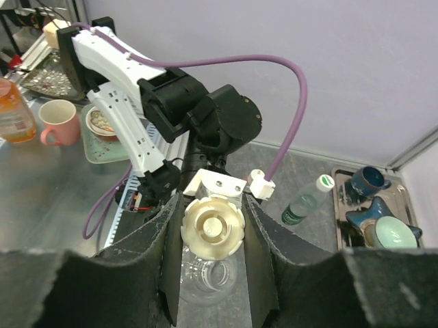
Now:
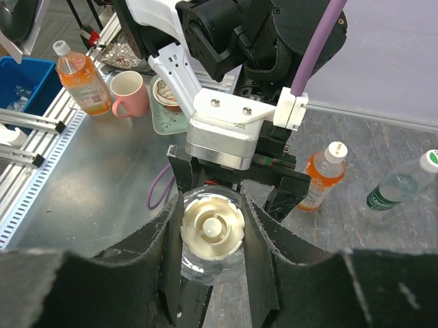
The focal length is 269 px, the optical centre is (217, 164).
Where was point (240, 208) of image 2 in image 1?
moved
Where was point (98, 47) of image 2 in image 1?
[18, 71]
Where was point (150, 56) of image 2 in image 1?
[91, 90]
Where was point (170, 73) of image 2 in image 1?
[110, 107]
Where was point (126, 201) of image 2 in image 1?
[55, 233]
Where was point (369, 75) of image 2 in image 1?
[278, 115]
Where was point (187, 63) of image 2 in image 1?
[126, 99]
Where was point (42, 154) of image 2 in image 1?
out of view
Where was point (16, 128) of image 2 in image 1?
out of view
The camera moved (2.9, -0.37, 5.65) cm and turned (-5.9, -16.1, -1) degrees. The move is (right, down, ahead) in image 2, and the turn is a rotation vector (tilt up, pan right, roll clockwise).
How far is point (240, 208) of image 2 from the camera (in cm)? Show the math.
In image 1: it moved, so can't triangulate
Estimated depth ≈ 13.6 cm
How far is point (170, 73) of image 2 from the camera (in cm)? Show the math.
In image 1: (110, 107)
Lens distortion: small
Corrected for the turn = (110, 107) rotated by (5.9, 16.1, 1) degrees = (190, 81)
Shift in x = 190 - 170 = 20 px
Pixels from centre = 190 - 217 = -27 px
Depth = (focal length × move right - pixels from centre × move ahead) / shift = (269 × 2.9 - (-27) × 5.65) / 20 = (780.1 - (-152.55)) / 20 = 932.65 / 20 = 46.6 cm
